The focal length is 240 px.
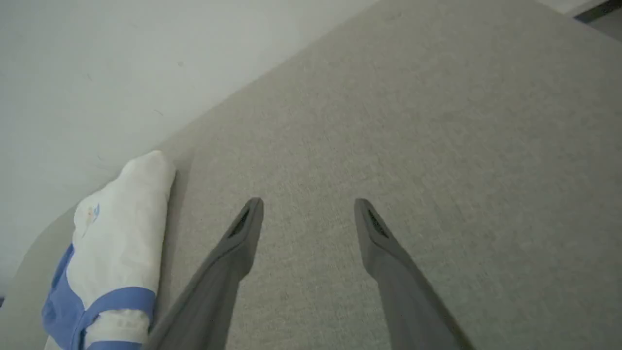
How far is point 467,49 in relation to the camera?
0.227 meters

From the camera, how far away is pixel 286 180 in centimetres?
23.2

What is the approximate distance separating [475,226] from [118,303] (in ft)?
0.960

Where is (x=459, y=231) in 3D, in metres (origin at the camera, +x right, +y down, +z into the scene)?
(0.095, 0.036, 0.150)

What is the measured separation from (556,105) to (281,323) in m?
0.253

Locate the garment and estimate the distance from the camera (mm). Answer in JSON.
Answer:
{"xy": [121, 228], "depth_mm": 249}

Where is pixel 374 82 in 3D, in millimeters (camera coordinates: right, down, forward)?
(69, -97, 255)

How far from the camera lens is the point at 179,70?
1.568 feet

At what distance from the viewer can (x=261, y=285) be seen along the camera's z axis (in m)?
0.193

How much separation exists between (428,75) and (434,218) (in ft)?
0.480

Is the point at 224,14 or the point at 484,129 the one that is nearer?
the point at 484,129

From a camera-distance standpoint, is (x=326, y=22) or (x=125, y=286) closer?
(x=125, y=286)

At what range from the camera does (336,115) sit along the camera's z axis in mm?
251

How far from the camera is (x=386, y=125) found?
215 millimetres

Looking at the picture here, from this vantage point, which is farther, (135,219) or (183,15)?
(183,15)

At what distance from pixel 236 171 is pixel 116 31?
37.2cm

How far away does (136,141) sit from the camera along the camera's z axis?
0.594m

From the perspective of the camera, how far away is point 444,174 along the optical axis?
0.171 m
